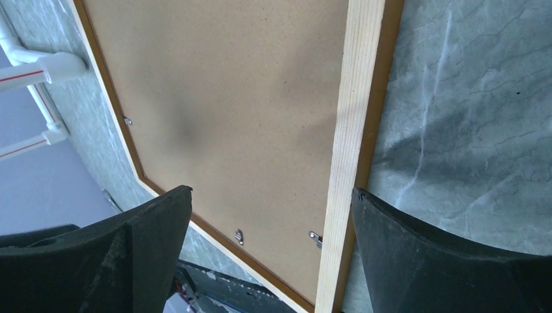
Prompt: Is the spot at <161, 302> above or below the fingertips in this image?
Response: Below.

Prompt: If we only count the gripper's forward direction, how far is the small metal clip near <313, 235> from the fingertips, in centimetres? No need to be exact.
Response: 1 centimetre.

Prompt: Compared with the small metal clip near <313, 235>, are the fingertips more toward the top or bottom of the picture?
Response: Top.

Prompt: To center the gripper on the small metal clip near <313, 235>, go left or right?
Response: Right.

